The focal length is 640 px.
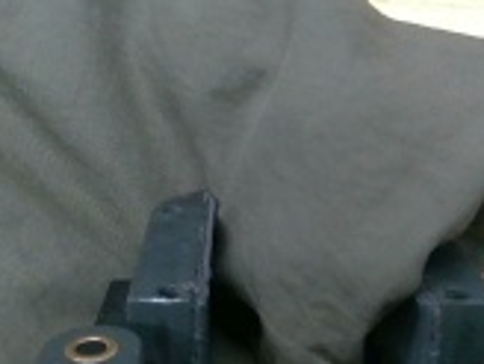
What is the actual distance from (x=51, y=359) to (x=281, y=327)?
3.0 cm

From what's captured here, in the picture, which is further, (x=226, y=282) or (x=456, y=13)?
(x=456, y=13)

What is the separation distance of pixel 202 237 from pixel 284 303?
0.044 feet

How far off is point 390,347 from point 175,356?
27mm

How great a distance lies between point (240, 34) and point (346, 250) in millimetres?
42

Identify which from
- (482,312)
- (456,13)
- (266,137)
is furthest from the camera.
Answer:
(456,13)

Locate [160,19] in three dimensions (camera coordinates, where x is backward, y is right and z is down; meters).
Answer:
(-0.114, -0.014, -0.028)

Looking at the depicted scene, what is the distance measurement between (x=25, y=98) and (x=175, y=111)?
1.23 inches

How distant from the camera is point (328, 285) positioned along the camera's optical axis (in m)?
0.080

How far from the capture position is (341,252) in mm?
81

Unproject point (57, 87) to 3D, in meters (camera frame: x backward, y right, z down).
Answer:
(-0.113, -0.033, -0.017)

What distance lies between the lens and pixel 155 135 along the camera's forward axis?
4.14 inches

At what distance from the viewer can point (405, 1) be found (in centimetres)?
15.5

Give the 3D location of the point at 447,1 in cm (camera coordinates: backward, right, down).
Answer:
(-15.4, 4.8, -4.2)

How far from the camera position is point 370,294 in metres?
0.077

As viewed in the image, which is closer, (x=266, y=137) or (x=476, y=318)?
(x=476, y=318)

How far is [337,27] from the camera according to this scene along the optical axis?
0.099 m

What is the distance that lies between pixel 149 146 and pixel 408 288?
4.9cm

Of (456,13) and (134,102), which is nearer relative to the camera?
(134,102)

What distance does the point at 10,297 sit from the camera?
97 mm

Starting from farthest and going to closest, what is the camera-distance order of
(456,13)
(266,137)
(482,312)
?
1. (456,13)
2. (266,137)
3. (482,312)

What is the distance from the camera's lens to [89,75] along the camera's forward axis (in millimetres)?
113

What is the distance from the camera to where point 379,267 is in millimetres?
78
